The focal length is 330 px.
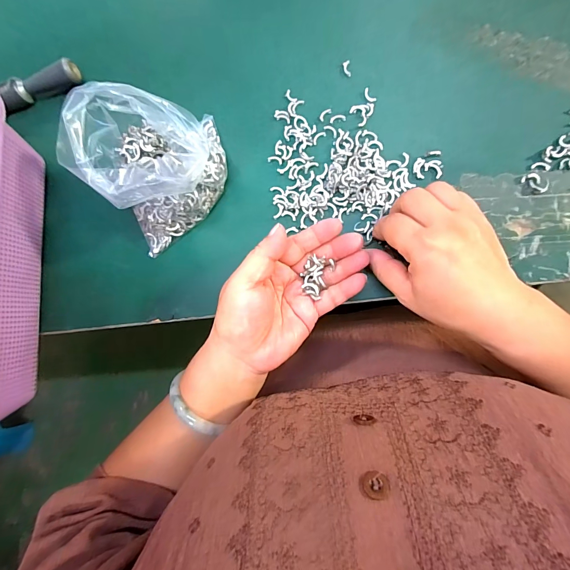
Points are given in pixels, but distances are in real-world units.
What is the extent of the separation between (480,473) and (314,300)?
0.489ft

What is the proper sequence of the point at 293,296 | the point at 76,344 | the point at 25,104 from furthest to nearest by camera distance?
the point at 76,344 → the point at 25,104 → the point at 293,296

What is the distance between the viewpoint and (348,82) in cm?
30.7

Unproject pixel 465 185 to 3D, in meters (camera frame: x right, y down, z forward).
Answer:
(0.157, -0.087, 0.287)

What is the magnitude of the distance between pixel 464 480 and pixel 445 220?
15.4cm

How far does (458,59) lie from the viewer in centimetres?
29.5

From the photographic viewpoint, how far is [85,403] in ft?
3.56

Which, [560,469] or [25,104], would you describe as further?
[25,104]

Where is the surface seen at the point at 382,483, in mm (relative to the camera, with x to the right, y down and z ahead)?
(49, 100, 167)

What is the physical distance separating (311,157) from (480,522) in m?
0.28

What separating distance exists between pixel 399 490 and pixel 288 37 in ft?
1.26

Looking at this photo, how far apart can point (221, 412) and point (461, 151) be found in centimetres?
29.7

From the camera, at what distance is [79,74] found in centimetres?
33.6

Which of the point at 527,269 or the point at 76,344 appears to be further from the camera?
the point at 76,344

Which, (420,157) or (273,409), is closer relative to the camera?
(273,409)

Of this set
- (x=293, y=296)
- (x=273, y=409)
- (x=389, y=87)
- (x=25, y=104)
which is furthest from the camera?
(x=25, y=104)

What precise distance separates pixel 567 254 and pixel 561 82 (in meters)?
0.15

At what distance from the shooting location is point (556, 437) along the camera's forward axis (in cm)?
16.9

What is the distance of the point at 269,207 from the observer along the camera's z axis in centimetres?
30.6

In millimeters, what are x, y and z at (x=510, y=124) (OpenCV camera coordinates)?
(196, -139, 286)

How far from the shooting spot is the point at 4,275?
0.878ft

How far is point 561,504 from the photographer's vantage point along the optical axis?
0.15m

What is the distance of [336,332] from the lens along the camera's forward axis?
363mm
